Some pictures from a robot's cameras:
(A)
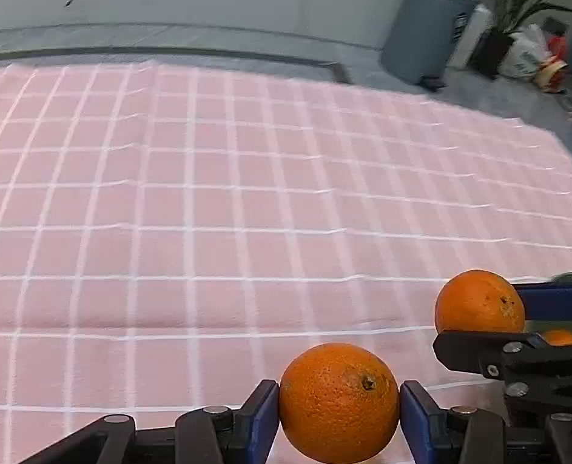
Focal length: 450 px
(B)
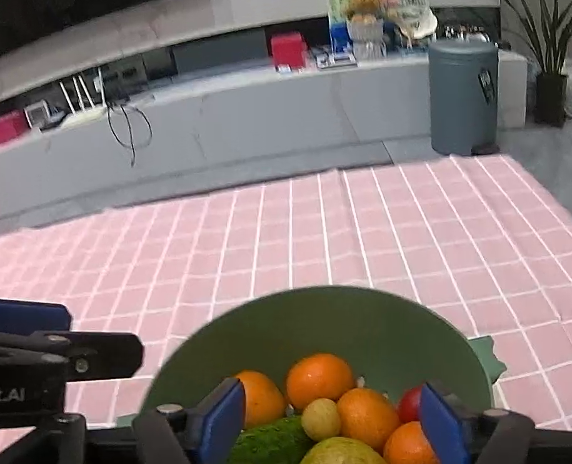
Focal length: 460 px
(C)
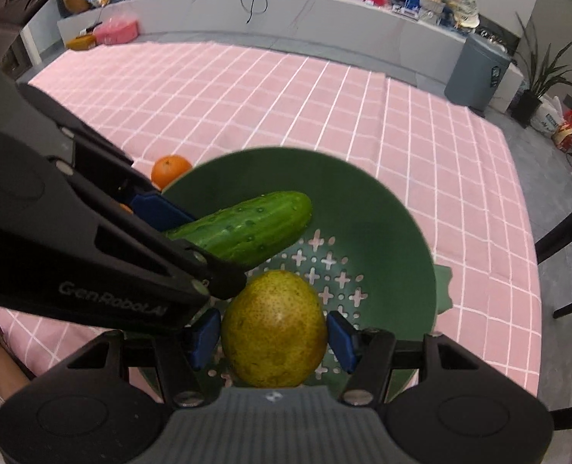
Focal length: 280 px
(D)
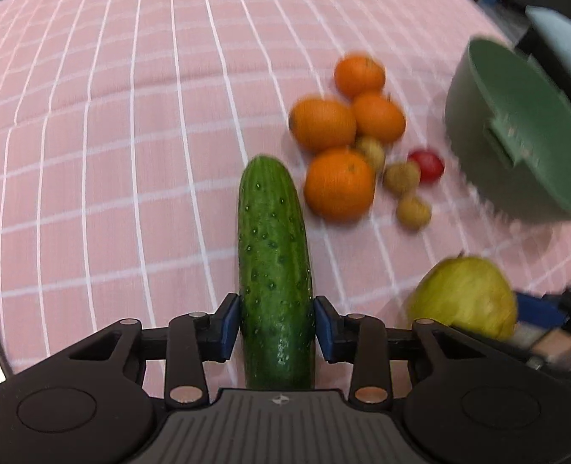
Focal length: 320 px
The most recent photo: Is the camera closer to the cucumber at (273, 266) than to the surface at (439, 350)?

no

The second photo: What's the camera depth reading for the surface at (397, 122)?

Judging by eye, the surface at (397, 122) is 172.2 centimetres from the camera.

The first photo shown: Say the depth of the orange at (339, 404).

The distance between the lens and the orange at (339, 404) is 13.2 centimetres.

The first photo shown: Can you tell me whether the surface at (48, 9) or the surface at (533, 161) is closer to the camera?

Between the surface at (48, 9) and the surface at (533, 161), the one that comes first in depth is the surface at (533, 161).

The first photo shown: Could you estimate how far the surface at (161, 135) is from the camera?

The scene depth at the surface at (161, 135) is 39.7 centimetres.

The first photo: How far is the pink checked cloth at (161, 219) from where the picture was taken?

The distance between the camera and the pink checked cloth at (161, 219) comes out to 33.0 centimetres.

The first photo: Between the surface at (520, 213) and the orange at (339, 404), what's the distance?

Going straight from the surface at (520, 213) to the orange at (339, 404) covers 39.6 centimetres.

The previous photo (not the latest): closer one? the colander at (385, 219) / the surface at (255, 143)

The nearer to the camera, of the colander at (385, 219) and the surface at (255, 143), is the colander at (385, 219).

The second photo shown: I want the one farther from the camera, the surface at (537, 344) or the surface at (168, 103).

Out of the surface at (537, 344) and the surface at (168, 103), the one further from the camera is the surface at (168, 103).

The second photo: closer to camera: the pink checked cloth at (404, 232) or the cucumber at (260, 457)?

Depth-wise, of the pink checked cloth at (404, 232) and the cucumber at (260, 457), the nearer is the cucumber.

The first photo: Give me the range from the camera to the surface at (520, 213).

The distance from the camera to the surface at (520, 213) is 44.1 centimetres.

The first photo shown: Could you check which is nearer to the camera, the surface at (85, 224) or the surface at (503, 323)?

Checking the surface at (85, 224) against the surface at (503, 323), the one with less depth is the surface at (503, 323).

